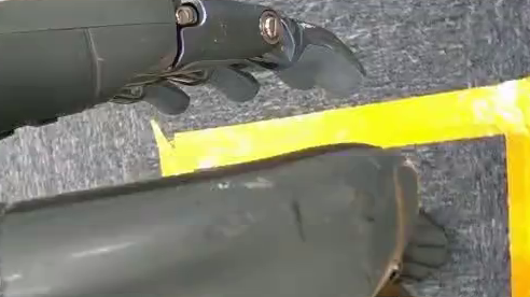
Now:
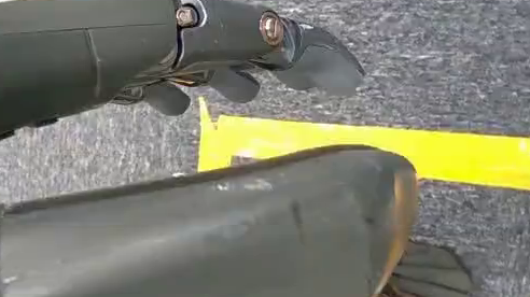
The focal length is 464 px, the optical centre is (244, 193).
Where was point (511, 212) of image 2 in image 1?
[466, 161]
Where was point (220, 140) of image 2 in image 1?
[179, 156]
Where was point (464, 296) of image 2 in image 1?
[443, 250]
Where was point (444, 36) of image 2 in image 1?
[367, 13]
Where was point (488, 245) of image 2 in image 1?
[453, 197]
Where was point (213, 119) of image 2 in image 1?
[169, 139]
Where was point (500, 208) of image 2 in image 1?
[455, 160]
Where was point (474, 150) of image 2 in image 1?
[419, 111]
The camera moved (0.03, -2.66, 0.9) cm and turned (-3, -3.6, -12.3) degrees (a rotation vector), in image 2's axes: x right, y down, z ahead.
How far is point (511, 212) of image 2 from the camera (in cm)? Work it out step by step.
Match in image 1: (466, 161)
Lens distortion: small
Without the rotation = (466, 161) rotated by (3, 3.6, 12.3) degrees = (508, 188)
Parallax in y = 188 - 212 = -24 px
Pixels from centre = 188 - 193 = -5 px
Depth = (focal length * move down - pixels from centre * move ahead) / parallax = (464 * (-2.66) - (-5) * 0.9) / (-24) = (-1234.24 - (-4.5)) / (-24) = -1229.74 / (-24) = 51.2 cm
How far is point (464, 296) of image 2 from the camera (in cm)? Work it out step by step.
Match in image 1: (443, 250)
Lens distortion: small
Without the rotation = (443, 250) rotated by (3, 3.6, 12.3) degrees = (462, 272)
Parallax in y = 272 - 296 = -24 px
Pixels from centre = 272 - 193 = 79 px
Depth = (focal length * move down - pixels from centre * move ahead) / parallax = (464 * (-2.66) - 79 * 0.9) / (-24) = (-1234.24 - 71.1) / (-24) = -1305.34 / (-24) = 54.4 cm
